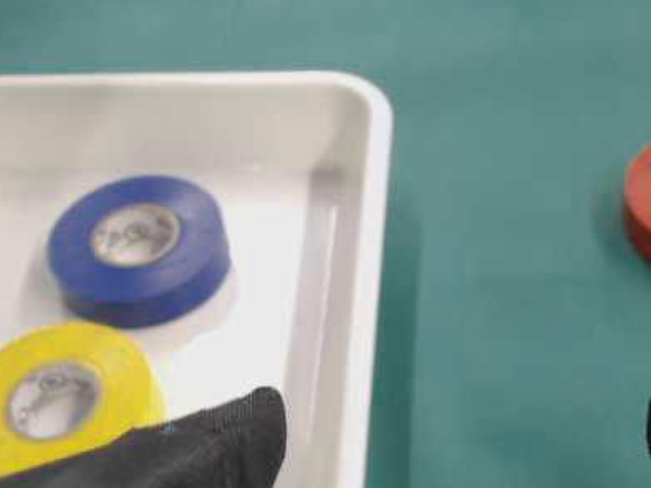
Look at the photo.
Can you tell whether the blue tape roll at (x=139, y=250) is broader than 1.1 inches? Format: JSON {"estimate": true}
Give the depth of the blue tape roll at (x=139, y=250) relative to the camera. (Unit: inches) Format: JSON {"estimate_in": 18.5}
